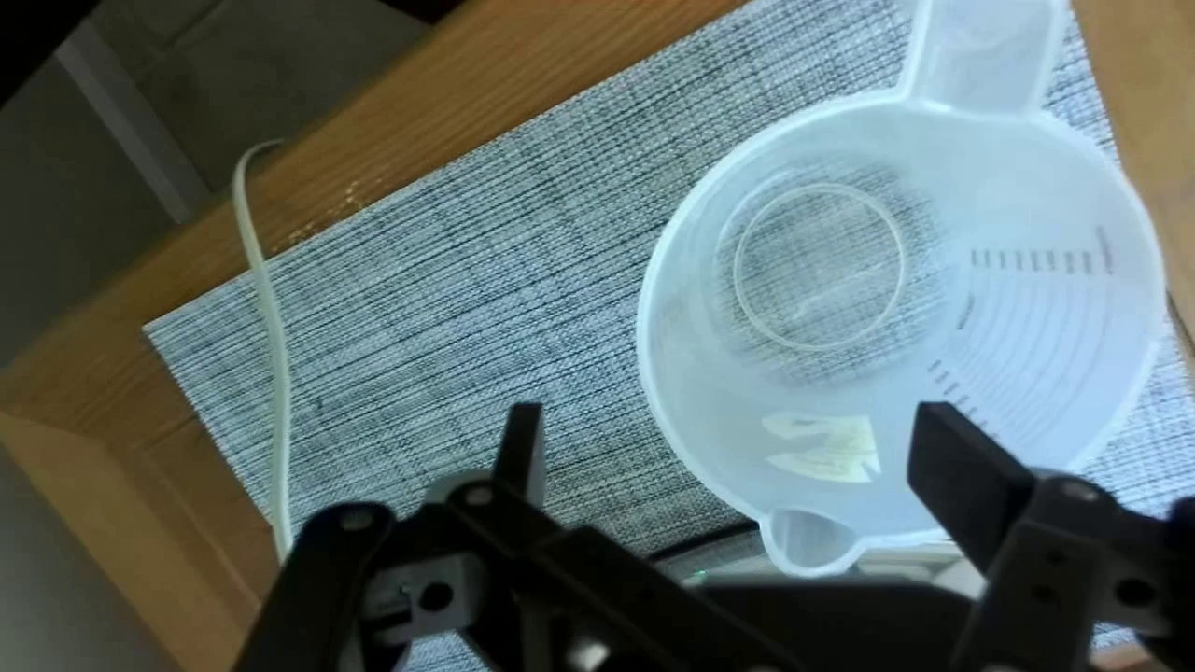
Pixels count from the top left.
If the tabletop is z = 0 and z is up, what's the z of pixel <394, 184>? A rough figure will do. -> It's 0 cm up.
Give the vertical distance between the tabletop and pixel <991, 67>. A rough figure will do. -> It's 12 cm up.
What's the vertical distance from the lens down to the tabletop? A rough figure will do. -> The camera is at 31 cm.
